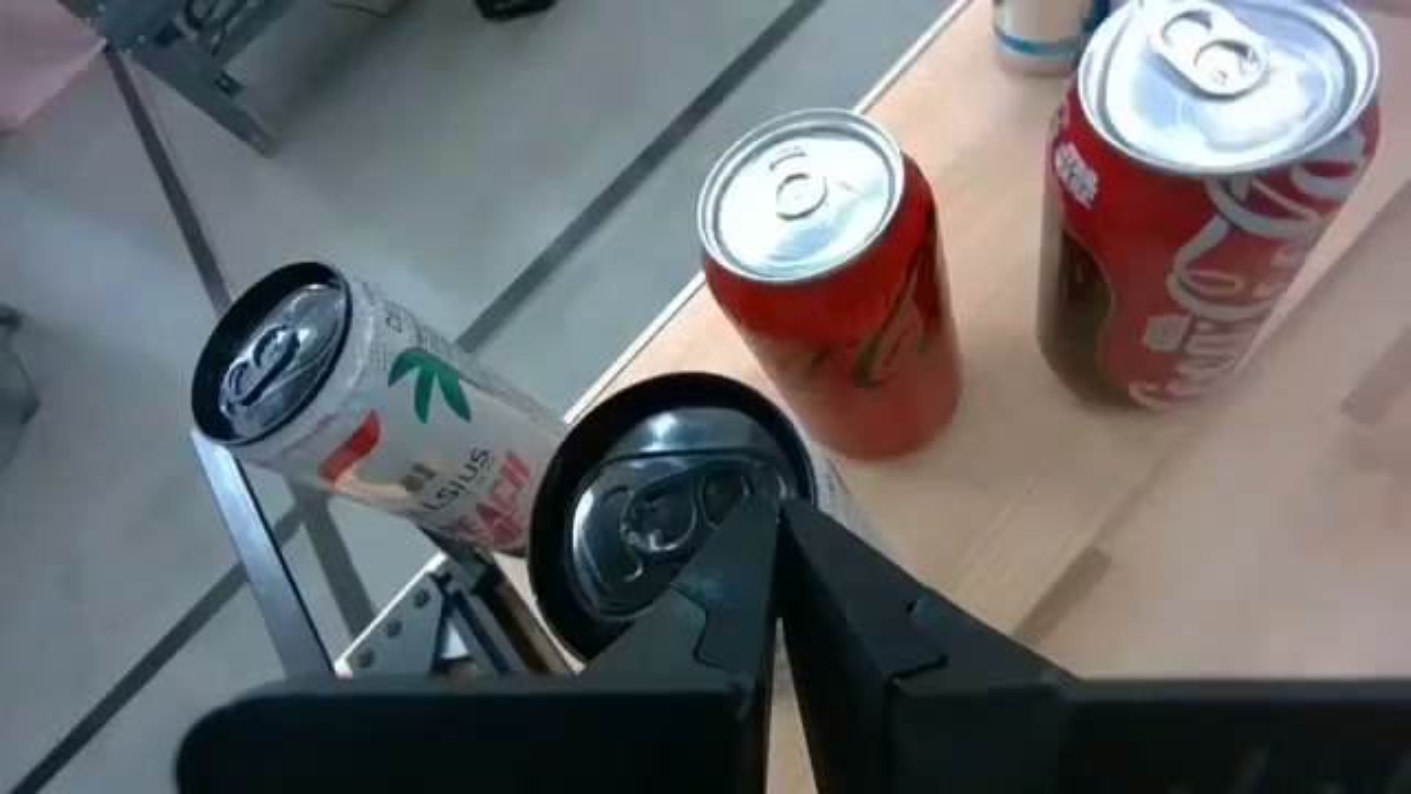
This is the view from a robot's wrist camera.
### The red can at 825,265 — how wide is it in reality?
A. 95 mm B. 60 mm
B

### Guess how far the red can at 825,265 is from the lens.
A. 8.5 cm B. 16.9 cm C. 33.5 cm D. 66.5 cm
B

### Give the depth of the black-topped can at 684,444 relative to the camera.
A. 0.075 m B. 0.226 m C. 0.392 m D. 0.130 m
D

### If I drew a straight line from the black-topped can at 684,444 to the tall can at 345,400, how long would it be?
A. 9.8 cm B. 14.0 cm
A

